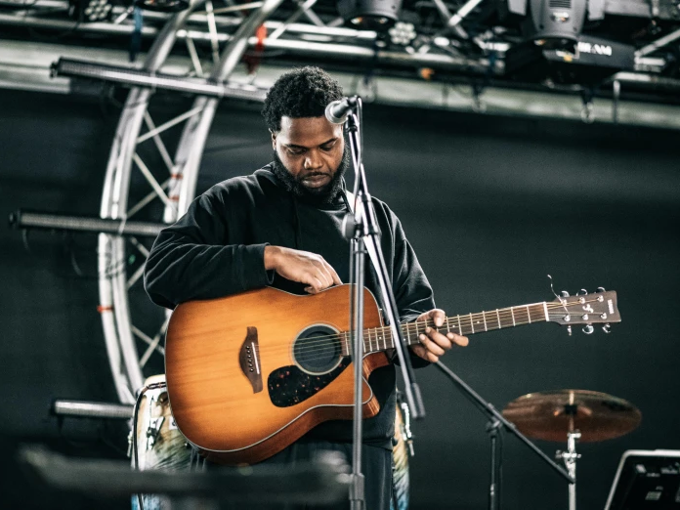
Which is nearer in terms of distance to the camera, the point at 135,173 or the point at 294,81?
the point at 294,81

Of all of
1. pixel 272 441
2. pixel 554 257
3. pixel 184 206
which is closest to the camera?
pixel 272 441

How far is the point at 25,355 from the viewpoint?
738 cm

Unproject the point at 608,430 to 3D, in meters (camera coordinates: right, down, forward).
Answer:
(1.58, 1.04, 5.66)

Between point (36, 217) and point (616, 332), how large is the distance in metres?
4.94

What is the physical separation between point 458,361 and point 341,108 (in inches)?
219

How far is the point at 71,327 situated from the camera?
24.6 ft

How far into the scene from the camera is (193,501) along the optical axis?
1478mm

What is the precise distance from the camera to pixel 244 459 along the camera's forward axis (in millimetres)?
3119

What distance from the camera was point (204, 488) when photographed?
4.57 ft

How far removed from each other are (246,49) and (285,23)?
0.39 m

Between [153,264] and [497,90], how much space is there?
5896mm

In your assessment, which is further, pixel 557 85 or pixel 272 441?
pixel 557 85

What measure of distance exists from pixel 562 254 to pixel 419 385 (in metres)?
1.79

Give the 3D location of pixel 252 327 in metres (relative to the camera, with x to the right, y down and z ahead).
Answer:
(-0.30, 0.25, 3.28)

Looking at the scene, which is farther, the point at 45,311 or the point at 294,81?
the point at 45,311

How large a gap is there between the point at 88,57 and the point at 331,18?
2040 millimetres

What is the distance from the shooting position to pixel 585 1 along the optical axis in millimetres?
6632

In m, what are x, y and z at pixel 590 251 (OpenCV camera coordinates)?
(2.21, -0.03, 8.47)

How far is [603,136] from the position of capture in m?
8.64

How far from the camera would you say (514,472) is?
26.4ft

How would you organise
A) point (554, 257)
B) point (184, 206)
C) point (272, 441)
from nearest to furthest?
point (272, 441) → point (184, 206) → point (554, 257)

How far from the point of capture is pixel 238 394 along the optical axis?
10.5ft
